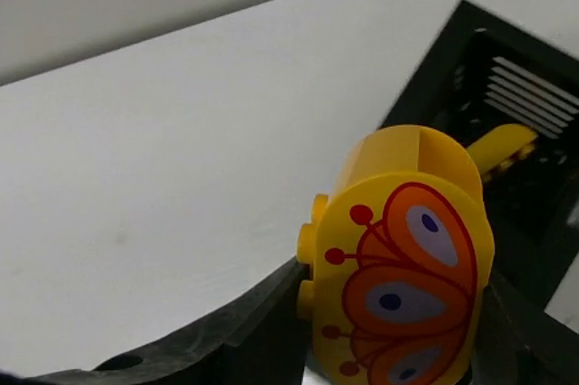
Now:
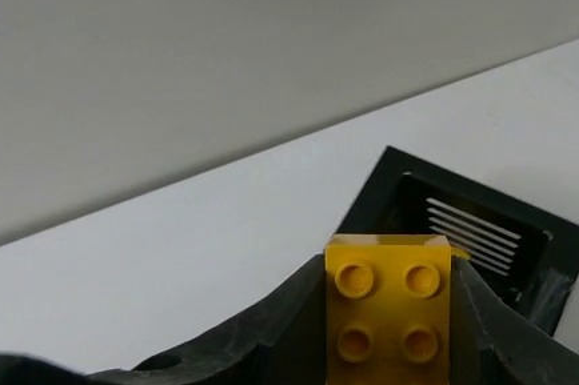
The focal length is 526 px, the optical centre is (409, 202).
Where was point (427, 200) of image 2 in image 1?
[494, 59]
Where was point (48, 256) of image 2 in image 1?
[99, 85]
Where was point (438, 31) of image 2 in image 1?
out of view
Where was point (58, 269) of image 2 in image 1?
[110, 99]
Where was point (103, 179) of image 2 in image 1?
[149, 9]
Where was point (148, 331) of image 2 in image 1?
[204, 164]
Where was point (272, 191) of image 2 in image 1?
[321, 33]
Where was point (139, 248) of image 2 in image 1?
[189, 83]
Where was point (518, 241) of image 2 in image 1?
out of view
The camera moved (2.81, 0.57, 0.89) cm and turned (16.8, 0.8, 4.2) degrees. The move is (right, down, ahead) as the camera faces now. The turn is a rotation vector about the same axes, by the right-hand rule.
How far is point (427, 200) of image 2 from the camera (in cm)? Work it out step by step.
In image 1: (494, 59)
Lens distortion: small
Without the rotation = (494, 59) rotated by (-16.8, -0.8, -4.2) degrees = (479, 211)
Shift in x = 479 − 427 = 52 px
Pixels from centre = 479 − 409 = 70 px
Depth = (focal length × move right − pixels from centre × move ahead) ÷ shift = (526 × 2.81 − 70 × 0.89) ÷ 52 = (1478.06 − 62.3) ÷ 52 = 1415.76 ÷ 52 = 27.2 cm
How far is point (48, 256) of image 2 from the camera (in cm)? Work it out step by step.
In image 1: (99, 85)
Lens distortion: small
Without the rotation = (99, 85) rotated by (-16.8, -0.8, -4.2) degrees = (92, 264)
Shift in x = 92 − 48 = 44 px
Pixels from centre = 92 − 409 = -317 px
Depth = (focal length × move right − pixels from centre × move ahead) ÷ shift = (526 × 2.81 − (-317) × 0.89) ÷ 44 = (1478.06 − (-282.13)) ÷ 44 = 1760.19 ÷ 44 = 40.0 cm
